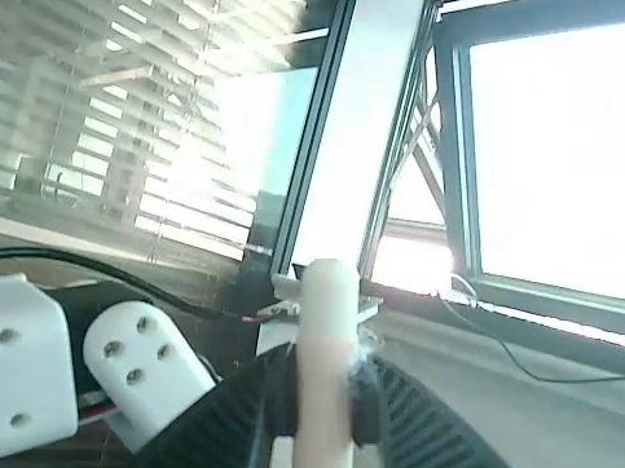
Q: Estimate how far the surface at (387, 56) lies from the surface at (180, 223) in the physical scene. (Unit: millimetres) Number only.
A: 406
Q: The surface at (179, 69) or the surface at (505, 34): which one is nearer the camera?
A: surface at (179, 69)
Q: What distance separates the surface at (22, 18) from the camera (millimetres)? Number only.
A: 647
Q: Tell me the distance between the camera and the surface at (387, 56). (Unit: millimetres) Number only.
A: 904
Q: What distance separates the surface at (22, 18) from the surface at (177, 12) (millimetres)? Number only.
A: 175
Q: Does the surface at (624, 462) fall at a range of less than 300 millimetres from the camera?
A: No
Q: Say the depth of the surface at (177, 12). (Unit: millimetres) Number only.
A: 742
